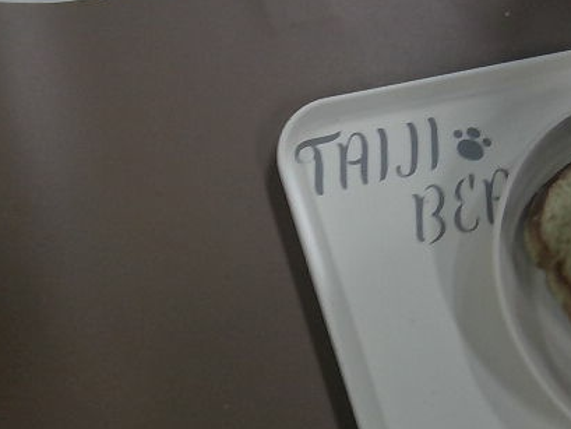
If I drew a straight line from the surface at (270, 172) to the surface at (184, 49), how long would it be? No need to be exact. 8 cm
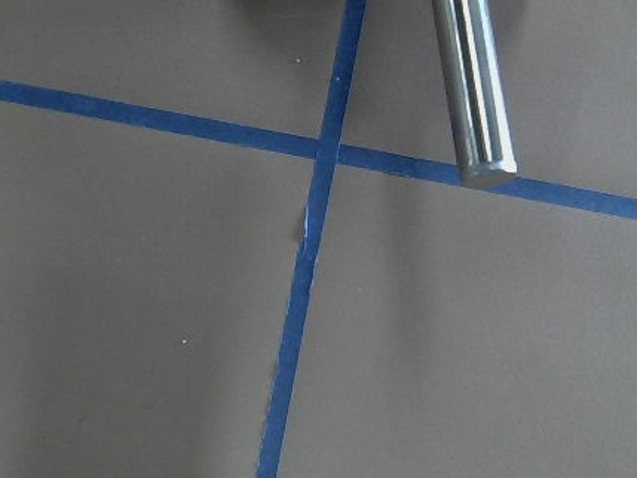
If I drew a straight line from the surface at (588, 141) to the surface at (149, 361), how long would it be? No need to be exact. 24 cm
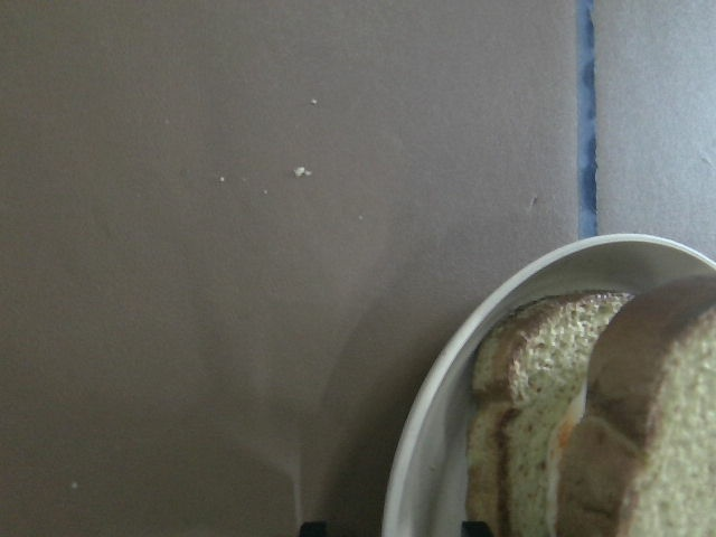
If I drew a straight line from the surface at (376, 65) to the surface at (62, 251), how long would it be? No need to be exact. 12 cm
